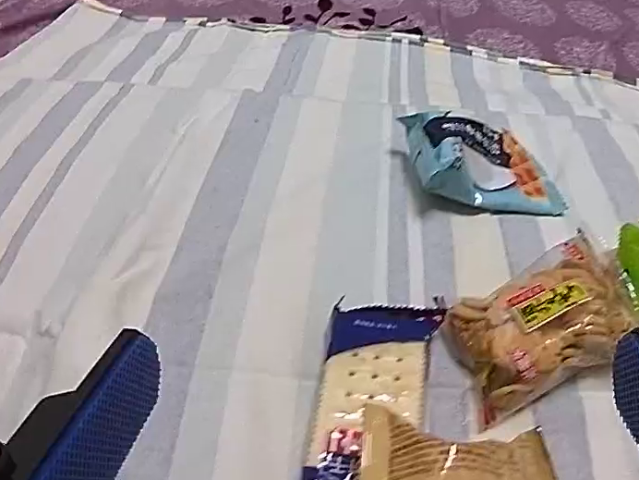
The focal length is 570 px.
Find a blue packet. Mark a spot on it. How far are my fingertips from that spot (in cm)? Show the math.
Where the fingertips would meet: at (379, 325), depth ≈ 13.1 cm
Blue packet: at (466, 160), depth ≈ 35.0 cm
Forward = object depth - fingertip depth = 35.0 - 13.1 = 21.9 cm
Right of the fingertips ≈ 5.3 cm
Down from the fingertips ≈ -4.5 cm
Straight-line distance = sqrt(forward^2 + right^2 + down^2) = sqrt(21.9^2 + 5.3^2 + (-4.5)^2) = 23.0 cm
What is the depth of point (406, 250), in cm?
32.6
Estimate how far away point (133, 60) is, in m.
0.555
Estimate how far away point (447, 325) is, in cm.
27.7
